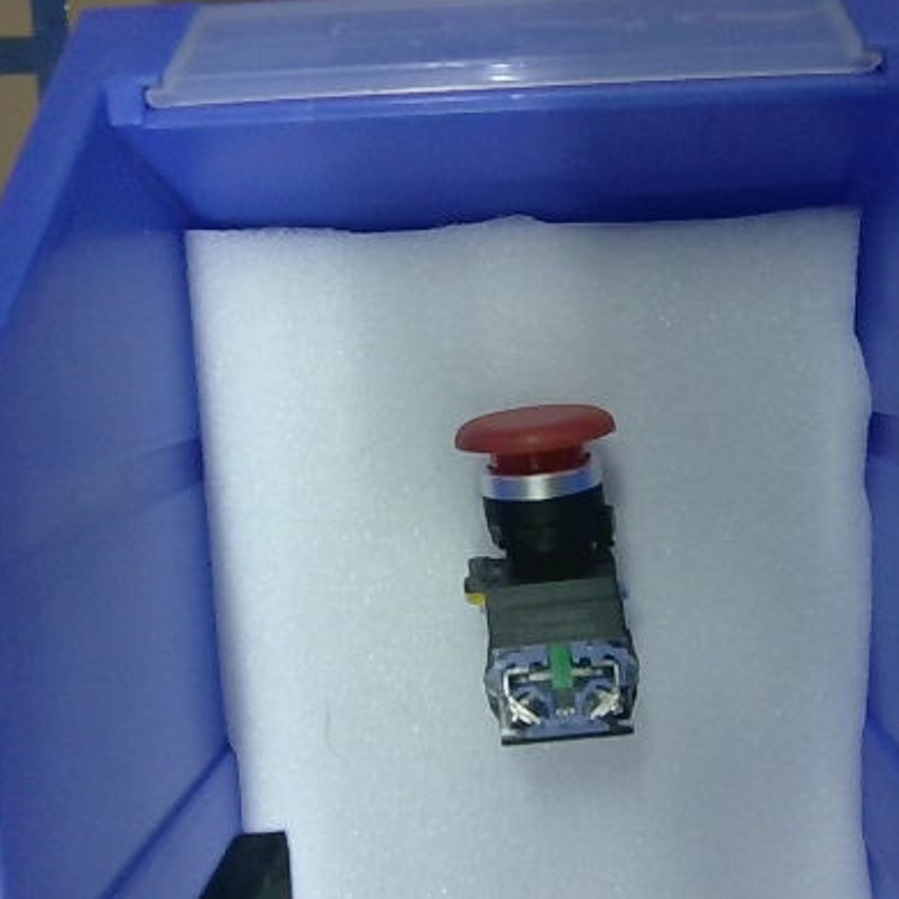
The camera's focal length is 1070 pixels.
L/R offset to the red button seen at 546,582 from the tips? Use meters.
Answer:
left 0.013 m
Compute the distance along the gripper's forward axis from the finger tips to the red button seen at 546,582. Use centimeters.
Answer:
9.2 cm
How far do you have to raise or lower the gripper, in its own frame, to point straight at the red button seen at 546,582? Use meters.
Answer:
up 0.021 m
